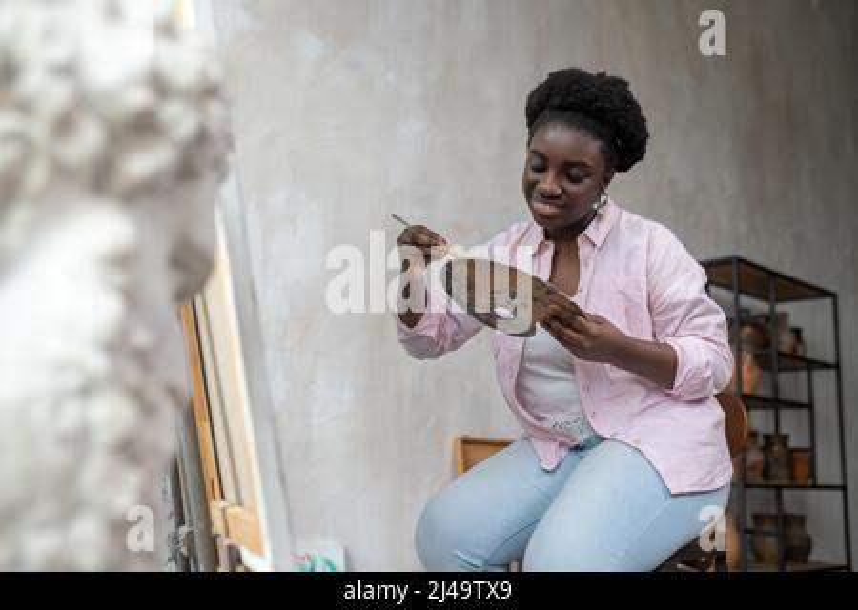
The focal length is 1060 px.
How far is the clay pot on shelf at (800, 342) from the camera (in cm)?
342.3
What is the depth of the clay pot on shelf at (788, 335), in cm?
334.2
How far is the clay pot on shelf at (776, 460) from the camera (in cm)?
314.1
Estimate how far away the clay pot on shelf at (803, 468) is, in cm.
325.2
